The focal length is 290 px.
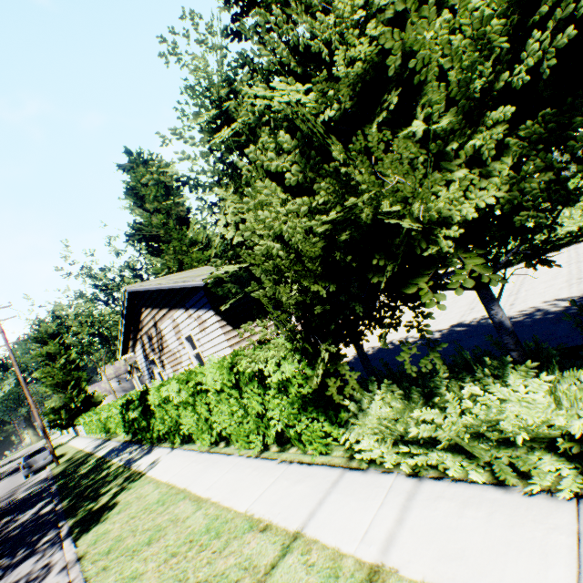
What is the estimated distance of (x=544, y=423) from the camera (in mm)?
2639

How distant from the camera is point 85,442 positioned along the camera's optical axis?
25656 mm

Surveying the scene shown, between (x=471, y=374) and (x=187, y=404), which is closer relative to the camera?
(x=471, y=374)

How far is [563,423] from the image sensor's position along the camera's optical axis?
2705 millimetres

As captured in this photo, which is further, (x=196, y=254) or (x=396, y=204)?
(x=196, y=254)

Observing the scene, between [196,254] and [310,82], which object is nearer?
[310,82]

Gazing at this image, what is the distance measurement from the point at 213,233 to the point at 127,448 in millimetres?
14197

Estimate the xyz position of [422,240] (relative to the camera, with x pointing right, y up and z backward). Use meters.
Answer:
(1.13, 0.45, -2.52)

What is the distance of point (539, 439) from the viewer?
9.81 ft

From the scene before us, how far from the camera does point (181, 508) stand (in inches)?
221

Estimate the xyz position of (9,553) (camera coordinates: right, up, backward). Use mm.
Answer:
(-7768, -7216, -8031)

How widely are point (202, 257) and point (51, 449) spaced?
53.2 feet

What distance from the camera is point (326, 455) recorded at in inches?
206

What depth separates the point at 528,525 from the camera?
247 centimetres

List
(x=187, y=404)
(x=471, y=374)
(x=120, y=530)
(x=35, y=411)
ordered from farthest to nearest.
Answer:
(x=35, y=411), (x=187, y=404), (x=120, y=530), (x=471, y=374)

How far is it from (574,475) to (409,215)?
271cm

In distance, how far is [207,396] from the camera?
7633 millimetres

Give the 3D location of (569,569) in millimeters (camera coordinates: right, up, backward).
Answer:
(1973, -1973, -2066)

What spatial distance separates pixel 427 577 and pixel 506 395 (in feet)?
6.01

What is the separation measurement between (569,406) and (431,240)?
2.11 m

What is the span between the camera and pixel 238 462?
6.46m

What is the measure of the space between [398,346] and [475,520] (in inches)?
277

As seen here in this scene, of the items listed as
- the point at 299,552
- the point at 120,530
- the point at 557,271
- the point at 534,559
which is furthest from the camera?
the point at 557,271
